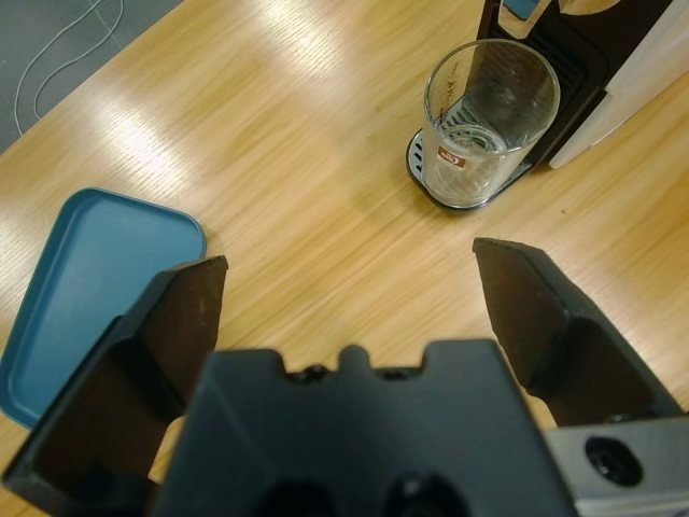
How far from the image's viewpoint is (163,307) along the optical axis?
0.080 meters

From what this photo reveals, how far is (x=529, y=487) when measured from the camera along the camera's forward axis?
0.039m

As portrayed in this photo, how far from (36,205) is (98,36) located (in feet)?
5.363

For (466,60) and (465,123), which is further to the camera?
(465,123)

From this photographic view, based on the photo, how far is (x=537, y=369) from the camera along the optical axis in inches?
3.24

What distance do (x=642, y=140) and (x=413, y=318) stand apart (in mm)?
247

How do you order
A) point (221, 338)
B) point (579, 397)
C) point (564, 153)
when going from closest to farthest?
1. point (579, 397)
2. point (564, 153)
3. point (221, 338)

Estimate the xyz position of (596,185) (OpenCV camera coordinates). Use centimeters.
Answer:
(20.6, -7.9, 26.7)

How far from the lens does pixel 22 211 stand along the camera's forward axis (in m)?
0.344

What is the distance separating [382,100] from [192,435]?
1.080ft

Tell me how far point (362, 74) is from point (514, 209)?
0.195m

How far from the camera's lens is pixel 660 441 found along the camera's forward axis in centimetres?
4.6

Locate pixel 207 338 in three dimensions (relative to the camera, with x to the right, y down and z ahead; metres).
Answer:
(-0.046, 0.019, 0.101)

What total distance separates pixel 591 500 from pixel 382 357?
233 millimetres

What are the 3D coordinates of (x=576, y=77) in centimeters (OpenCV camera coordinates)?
(12.4, -11.1, 17.3)

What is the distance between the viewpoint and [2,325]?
0.325 m

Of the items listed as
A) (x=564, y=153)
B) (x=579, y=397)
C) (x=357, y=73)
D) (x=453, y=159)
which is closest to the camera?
(x=579, y=397)

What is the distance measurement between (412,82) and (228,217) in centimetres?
21.9

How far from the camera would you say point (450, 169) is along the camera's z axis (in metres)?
0.202

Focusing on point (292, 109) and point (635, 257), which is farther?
point (292, 109)

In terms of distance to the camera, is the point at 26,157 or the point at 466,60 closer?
the point at 466,60

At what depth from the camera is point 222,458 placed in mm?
43

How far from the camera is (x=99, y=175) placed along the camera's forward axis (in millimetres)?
337
